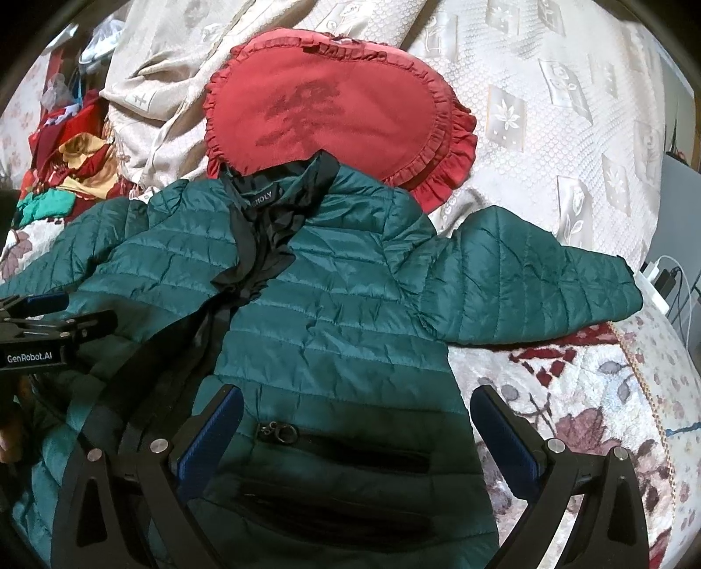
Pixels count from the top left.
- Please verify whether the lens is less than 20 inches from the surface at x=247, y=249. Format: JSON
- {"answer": true}
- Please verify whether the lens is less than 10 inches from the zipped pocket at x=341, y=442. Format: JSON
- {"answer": true}
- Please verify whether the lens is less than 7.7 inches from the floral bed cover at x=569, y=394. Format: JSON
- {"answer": false}
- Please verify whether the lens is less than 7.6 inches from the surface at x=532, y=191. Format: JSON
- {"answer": false}
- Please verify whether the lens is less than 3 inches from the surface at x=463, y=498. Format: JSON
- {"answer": false}
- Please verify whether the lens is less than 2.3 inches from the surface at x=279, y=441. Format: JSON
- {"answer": false}
